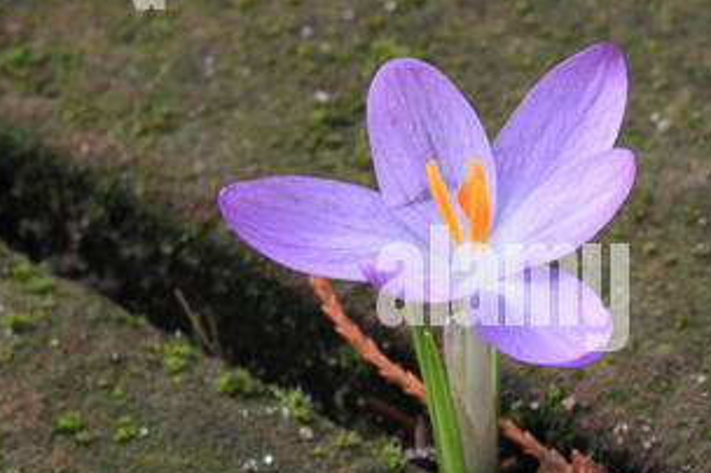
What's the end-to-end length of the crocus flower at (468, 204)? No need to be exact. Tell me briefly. Somewhere around 5 cm.
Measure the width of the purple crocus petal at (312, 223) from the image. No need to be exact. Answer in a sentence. It measures about 1 cm.
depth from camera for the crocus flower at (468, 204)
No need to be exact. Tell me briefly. Looks like 26 cm.
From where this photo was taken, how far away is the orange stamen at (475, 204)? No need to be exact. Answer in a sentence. It's 26 cm away.
